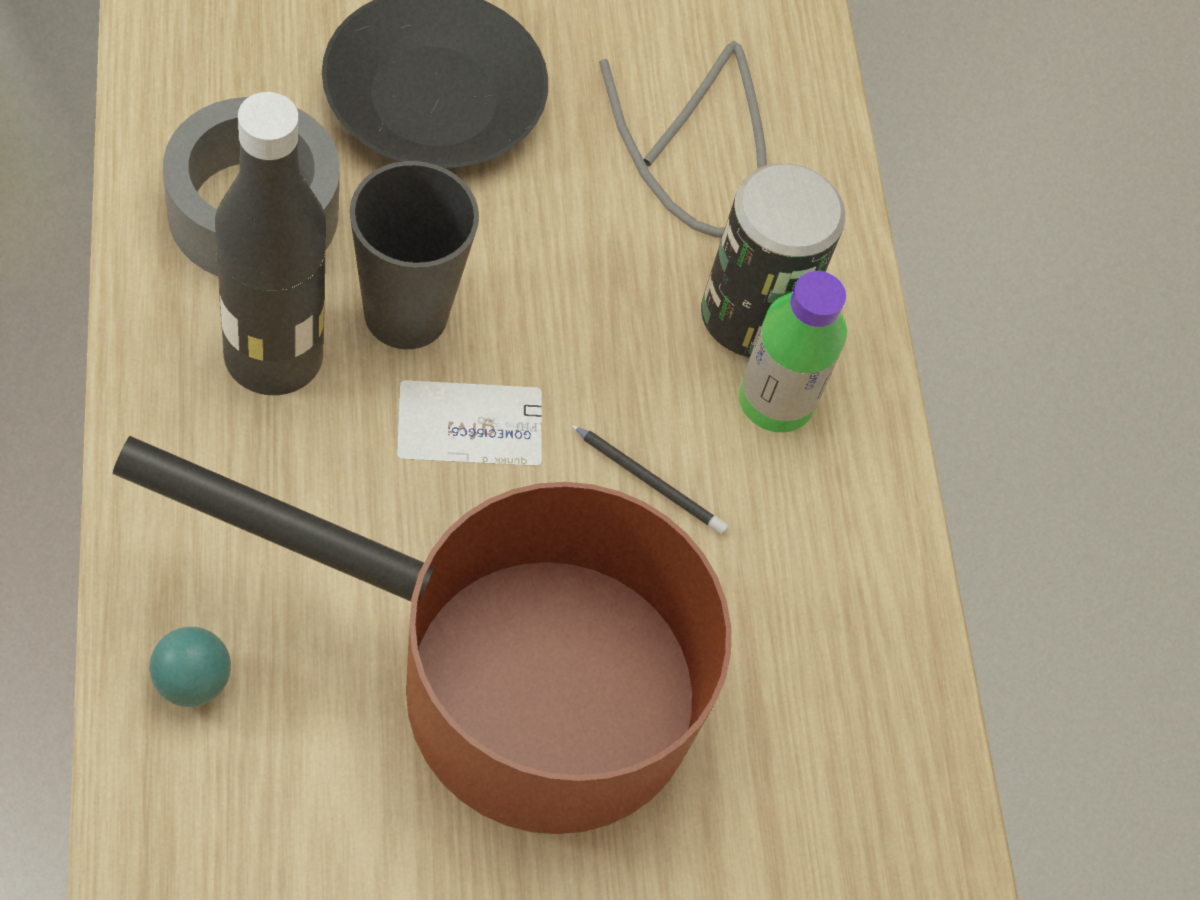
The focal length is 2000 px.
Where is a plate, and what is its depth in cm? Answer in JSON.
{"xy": [435, 80], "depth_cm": 132.2}
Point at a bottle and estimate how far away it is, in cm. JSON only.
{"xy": [271, 256], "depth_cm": 107.3}
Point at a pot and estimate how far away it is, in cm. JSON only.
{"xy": [524, 637], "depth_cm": 113.9}
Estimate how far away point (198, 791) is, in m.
1.076
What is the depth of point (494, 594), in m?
1.150
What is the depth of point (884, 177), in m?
2.142
